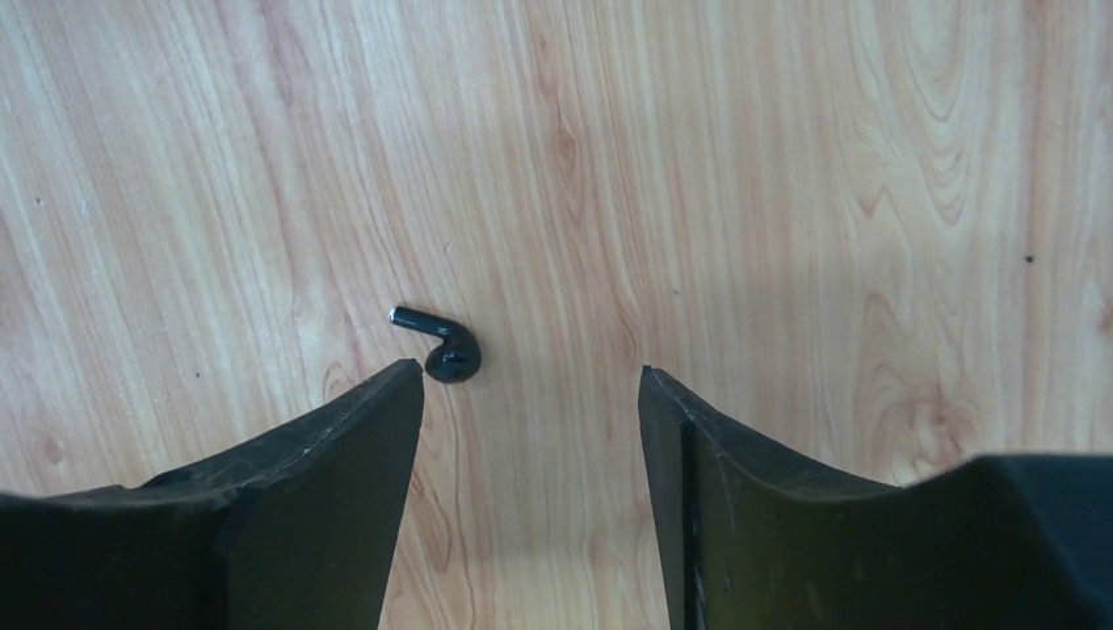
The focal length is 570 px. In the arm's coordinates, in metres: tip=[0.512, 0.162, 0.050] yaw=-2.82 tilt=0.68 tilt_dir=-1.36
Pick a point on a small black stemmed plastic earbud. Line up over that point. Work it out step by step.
Small black stemmed plastic earbud: pixel (453, 361)
Spot straight below the gripper: (524, 347)
Gap right in the image ≈ -0.022 m
Gap up in the image ≈ -0.003 m
Image right, in the arm's axes = (cos(yaw), sin(yaw)) = (cos(-2.82), sin(-2.82)) = (-0.949, -0.316)
Image up, in the arm's axes = (-sin(yaw), cos(yaw)) = (0.316, -0.949)
Move = gap right × image right + gap up × image up = -0.022 × (-0.949, -0.316) + (-0.003) × (0.316, -0.949) = (0.020, 0.010) m
New position = tip + move = (0.512, 0.162) + (0.020, 0.010) = (0.532, 0.172) m
Distance to move = √(0.020² + 0.010²) = 0.022 m
Already lined up (within 0.02 m)? 0.022 ≥ 0.02, so no
